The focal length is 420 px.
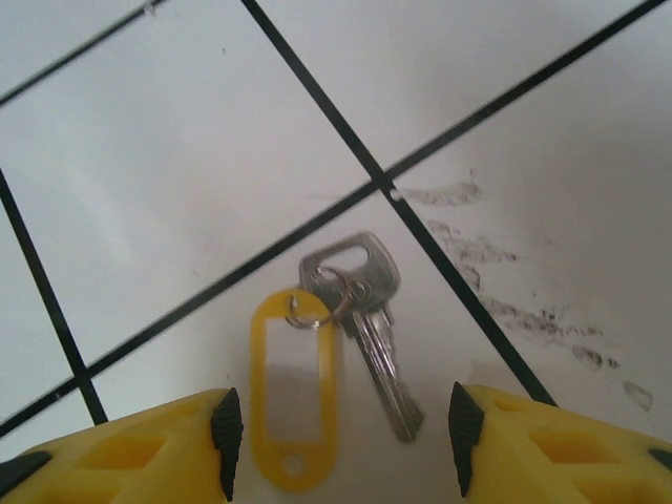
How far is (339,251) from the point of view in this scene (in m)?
0.113

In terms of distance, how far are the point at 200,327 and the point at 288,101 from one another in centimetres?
7.1

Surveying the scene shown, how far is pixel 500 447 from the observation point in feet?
0.218

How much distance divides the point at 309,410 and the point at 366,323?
0.026 meters

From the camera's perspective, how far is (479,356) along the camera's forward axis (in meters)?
0.102

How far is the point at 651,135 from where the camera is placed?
0.108 meters

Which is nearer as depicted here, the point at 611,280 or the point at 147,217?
the point at 611,280

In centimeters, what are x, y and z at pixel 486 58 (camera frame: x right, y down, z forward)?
(4.4, -5.8, 12.0)

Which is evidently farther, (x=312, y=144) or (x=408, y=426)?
(x=312, y=144)

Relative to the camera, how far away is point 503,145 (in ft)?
0.371

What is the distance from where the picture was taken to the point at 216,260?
11.7cm

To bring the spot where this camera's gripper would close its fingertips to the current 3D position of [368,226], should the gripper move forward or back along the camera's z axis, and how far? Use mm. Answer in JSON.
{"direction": "forward", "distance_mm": 20}

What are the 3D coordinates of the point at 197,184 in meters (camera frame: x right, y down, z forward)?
(-0.041, -0.021, 0.123)

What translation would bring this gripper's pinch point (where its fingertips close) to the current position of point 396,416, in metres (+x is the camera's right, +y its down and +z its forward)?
(0.013, 0.005, 0.008)

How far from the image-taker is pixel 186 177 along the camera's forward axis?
0.408 feet

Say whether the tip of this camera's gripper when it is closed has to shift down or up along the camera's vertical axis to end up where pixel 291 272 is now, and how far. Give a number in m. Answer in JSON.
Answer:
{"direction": "up", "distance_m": 0.030}

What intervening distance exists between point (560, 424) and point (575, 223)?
0.056 meters

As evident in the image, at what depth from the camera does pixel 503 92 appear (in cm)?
11.7

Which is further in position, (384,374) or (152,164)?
(152,164)

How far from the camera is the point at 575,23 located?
11.9 centimetres

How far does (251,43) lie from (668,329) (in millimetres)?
140

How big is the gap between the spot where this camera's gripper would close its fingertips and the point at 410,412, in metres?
0.019

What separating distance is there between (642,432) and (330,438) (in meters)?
0.072

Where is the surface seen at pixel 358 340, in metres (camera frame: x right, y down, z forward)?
(0.006, 0.022, 0.107)

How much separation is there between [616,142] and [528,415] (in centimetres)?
7.9
